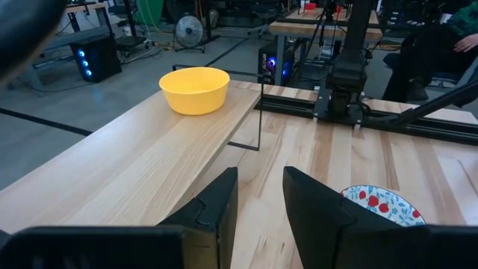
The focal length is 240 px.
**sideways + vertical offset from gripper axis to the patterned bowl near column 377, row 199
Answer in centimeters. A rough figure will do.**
You'd move 21 centimeters right and 17 centimeters down.

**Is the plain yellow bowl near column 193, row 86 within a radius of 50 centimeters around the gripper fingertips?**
Yes.

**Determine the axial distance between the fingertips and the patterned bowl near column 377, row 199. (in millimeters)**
The patterned bowl near column 377, row 199 is 234 millimeters ahead.

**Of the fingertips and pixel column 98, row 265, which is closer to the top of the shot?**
The fingertips are nearer the top of the shot than pixel column 98, row 265.

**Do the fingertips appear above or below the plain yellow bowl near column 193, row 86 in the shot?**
In the shot, the fingertips are below the plain yellow bowl near column 193, row 86.

